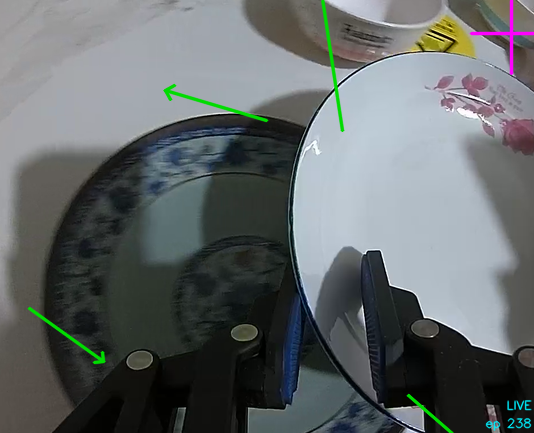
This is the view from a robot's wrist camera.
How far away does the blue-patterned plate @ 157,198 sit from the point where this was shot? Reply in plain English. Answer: Estimated at 178 millimeters.
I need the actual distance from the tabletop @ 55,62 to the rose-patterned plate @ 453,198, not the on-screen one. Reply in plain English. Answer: My estimate is 286 millimeters.
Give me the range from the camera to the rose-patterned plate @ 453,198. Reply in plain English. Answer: Estimated at 149 millimeters.
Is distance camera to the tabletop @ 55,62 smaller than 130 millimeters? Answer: No
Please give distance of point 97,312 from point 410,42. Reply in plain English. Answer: About 239 millimeters.
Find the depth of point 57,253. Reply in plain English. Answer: It's 151 millimeters away.
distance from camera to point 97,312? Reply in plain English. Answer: Around 154 millimeters.
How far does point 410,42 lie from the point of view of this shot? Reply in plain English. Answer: About 189 millimeters.
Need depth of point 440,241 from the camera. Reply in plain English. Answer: Depth: 143 millimeters.
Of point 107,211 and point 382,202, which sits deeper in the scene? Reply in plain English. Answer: Probably point 107,211.
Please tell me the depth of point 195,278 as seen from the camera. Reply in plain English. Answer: About 170 millimeters.
